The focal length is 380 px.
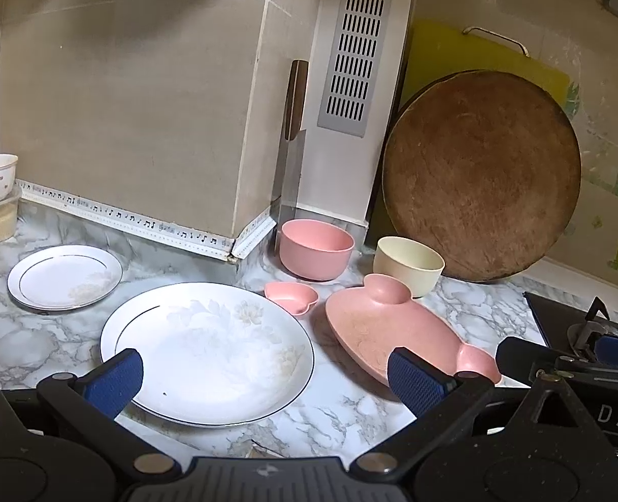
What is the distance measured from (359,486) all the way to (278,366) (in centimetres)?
34.0

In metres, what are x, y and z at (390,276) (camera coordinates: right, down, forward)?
(0.121, 0.037, 0.556)

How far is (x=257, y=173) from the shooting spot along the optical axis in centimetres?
48.7

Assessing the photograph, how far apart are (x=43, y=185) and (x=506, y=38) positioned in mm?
866

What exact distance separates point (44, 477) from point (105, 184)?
0.508 m

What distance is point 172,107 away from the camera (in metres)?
0.411

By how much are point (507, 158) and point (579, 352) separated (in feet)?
1.146

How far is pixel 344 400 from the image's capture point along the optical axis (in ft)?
1.191

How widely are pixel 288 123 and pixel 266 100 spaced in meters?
0.089

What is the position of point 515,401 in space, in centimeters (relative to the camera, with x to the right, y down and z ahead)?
(5.6, 3.9, 8.5)

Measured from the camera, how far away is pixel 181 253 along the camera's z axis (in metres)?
0.468

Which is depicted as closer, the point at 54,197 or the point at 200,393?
the point at 200,393

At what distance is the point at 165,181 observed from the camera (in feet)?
1.479

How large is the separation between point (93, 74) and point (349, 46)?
397 millimetres

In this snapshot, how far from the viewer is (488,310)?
603 mm

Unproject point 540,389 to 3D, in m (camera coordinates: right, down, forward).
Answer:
(0.061, 0.035, 0.081)

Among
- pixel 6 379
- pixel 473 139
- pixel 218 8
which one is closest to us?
pixel 6 379

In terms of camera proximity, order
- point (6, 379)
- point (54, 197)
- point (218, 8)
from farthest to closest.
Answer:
point (54, 197), point (218, 8), point (6, 379)

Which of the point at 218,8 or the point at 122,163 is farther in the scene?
the point at 122,163

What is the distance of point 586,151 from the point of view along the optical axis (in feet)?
2.112

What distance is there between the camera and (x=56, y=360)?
30.8 cm

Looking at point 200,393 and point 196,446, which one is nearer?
point 196,446

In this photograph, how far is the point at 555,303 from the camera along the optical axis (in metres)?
0.674
